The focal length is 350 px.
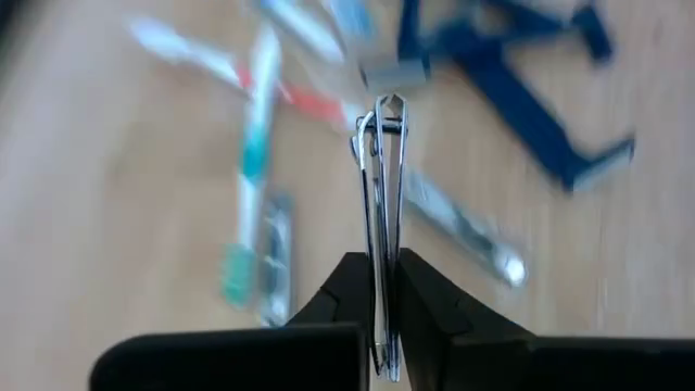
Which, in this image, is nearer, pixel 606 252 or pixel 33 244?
pixel 606 252

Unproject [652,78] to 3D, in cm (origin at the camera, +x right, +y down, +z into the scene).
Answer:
(16.5, -6.6, 19.0)

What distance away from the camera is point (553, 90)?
194mm

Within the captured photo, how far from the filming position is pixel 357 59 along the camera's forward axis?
0.206 m

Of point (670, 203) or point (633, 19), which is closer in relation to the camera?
point (670, 203)

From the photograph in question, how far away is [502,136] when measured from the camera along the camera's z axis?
0.622 feet

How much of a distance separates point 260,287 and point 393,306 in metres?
0.102

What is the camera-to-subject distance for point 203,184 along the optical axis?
20.0cm

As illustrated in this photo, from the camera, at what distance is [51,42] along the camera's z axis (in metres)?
0.239

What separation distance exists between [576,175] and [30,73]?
340 millimetres

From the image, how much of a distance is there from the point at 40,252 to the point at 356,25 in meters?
0.224

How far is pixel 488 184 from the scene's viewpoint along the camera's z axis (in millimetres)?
184

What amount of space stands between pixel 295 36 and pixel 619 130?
0.622 ft

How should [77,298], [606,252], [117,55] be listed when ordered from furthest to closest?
[117,55] → [77,298] → [606,252]

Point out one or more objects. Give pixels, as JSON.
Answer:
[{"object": "silvery nail clipper", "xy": [379, 206]}]

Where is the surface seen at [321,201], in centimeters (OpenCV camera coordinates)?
(-1.5, 0.1, 19.0)

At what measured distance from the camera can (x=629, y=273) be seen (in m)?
0.167

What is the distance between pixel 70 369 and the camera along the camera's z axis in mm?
181
